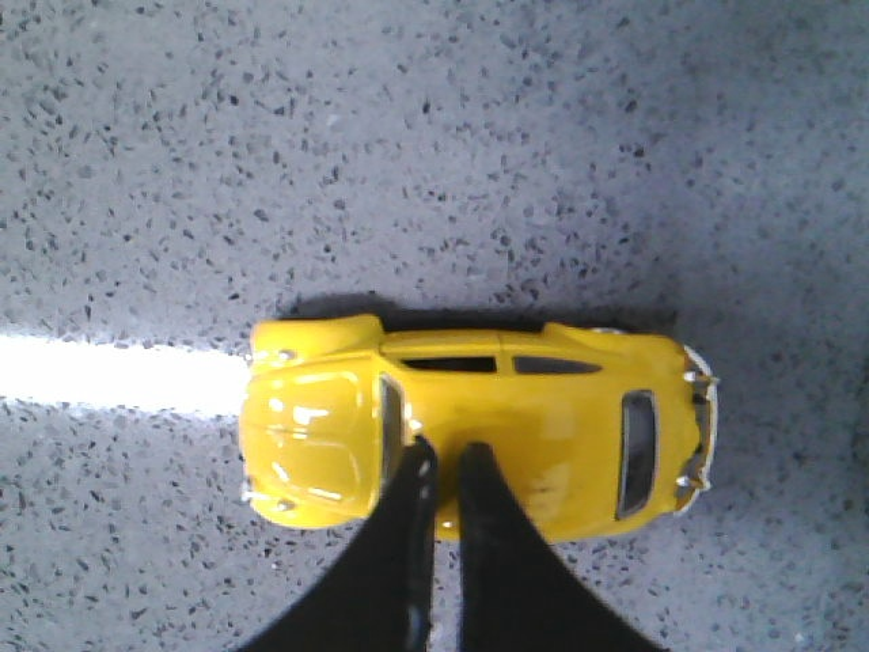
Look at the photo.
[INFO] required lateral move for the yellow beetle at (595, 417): Right
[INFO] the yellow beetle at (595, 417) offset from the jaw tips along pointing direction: 17 millimeters
